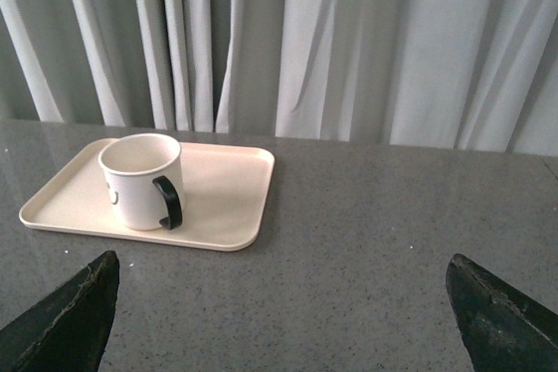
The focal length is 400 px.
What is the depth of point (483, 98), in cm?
56.9
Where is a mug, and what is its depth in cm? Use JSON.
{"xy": [147, 203], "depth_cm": 44.5}
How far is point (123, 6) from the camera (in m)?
0.635
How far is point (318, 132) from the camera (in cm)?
66.3
